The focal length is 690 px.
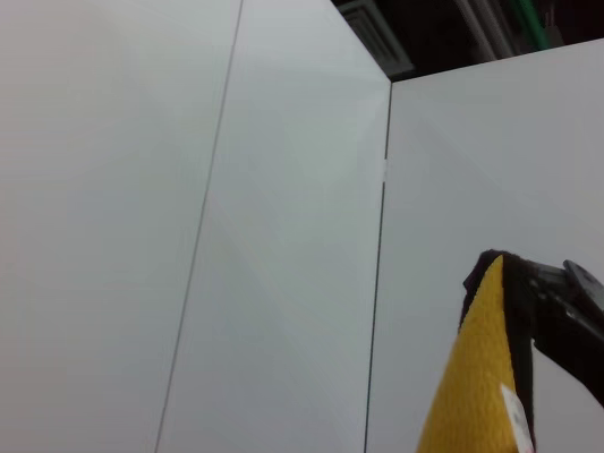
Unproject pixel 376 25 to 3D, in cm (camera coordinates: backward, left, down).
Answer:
(-325.9, -34.4, -93.1)

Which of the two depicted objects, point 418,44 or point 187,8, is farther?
point 418,44

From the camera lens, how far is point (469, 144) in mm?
1092

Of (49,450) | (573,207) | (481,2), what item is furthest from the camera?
(481,2)

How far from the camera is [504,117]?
1085 millimetres

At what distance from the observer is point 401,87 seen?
47.49 inches

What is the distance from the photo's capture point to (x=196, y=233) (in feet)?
2.353

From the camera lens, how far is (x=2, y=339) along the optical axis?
0.504 meters

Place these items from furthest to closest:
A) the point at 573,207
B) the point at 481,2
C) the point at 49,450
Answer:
the point at 481,2, the point at 573,207, the point at 49,450

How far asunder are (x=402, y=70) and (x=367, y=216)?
8.696 ft

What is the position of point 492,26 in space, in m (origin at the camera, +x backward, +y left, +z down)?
(-3.144, -0.840, -0.885)

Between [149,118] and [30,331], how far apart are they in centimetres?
25.4

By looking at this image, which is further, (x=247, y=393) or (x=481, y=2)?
(x=481, y=2)

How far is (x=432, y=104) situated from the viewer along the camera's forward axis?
1160 mm

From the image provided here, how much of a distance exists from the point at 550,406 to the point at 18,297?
63.7cm

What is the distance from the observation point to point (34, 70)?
57.6 centimetres

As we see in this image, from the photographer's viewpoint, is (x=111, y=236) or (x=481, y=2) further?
(x=481, y=2)

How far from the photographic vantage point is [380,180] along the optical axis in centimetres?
112.0

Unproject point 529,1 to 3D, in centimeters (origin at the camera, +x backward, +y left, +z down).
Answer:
(-308.7, -98.3, -97.3)

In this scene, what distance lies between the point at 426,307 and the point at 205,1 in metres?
0.509

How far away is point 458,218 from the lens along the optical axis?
1.038 meters

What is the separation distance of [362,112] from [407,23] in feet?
7.475

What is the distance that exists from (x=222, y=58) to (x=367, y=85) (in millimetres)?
391
